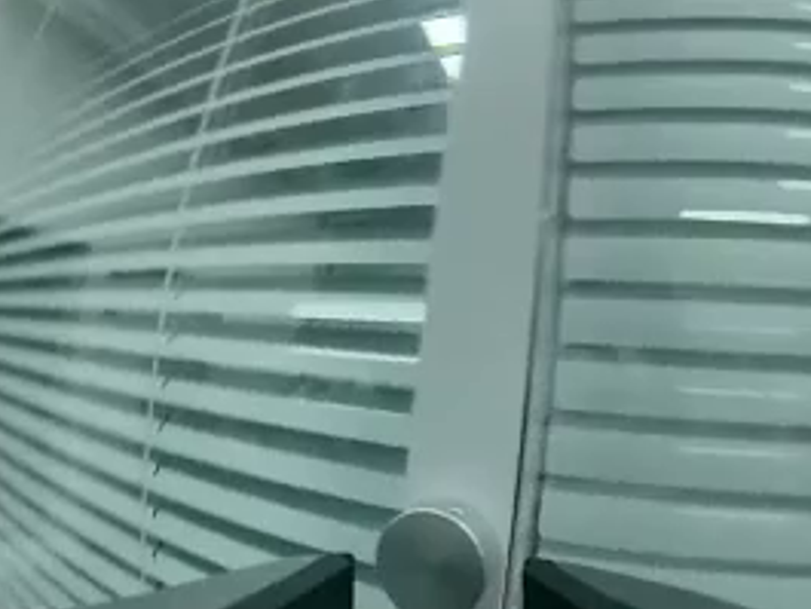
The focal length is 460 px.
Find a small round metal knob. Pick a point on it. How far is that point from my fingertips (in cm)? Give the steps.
Where the fingertips would meet: at (420, 569), depth ≈ 10.7 cm
Small round metal knob: at (429, 555), depth ≈ 10.7 cm
Ahead = object depth − fingertip depth = 10.7 − 10.7 = 0.0 cm
Right of the fingertips ≈ 0.2 cm
Down from the fingertips ≈ -0.4 cm
Distance = √(ahead² + right² + down²) = √(0.0² + 0.2² + (-0.4)²) = 0.4 cm
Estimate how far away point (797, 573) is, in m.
0.121
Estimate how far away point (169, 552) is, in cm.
22.0
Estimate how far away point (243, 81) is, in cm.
24.8
